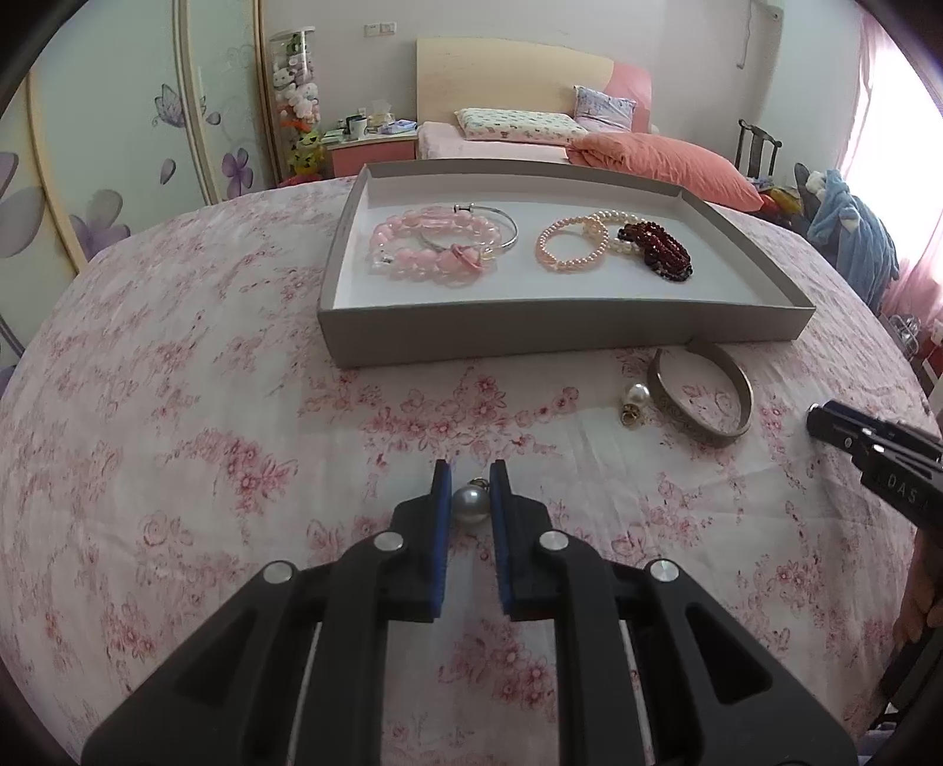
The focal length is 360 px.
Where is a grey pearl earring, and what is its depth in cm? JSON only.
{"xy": [470, 504], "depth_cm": 11.9}
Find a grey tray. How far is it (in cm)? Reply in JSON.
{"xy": [531, 339], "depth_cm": 16.0}
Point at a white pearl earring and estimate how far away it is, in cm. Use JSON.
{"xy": [635, 404], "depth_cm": 14.7}
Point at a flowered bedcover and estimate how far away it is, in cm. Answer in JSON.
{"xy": [177, 442], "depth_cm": 12.7}
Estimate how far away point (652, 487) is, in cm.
12.9
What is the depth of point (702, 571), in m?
0.105
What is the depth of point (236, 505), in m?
0.115
